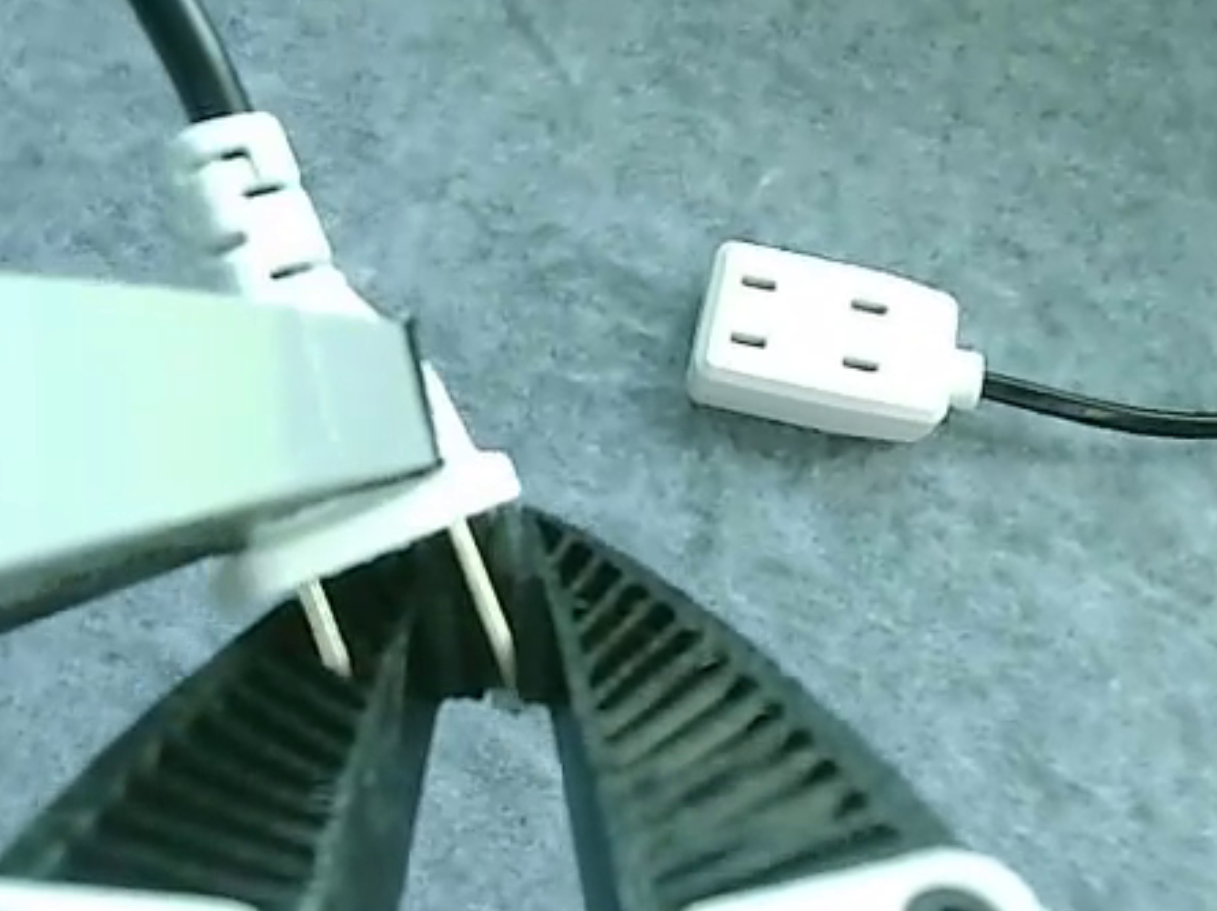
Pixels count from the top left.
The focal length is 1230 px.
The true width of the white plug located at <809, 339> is 3 centimetres.
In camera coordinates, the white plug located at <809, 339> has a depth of 24 centimetres.
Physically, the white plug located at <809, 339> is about 6 centimetres in length.
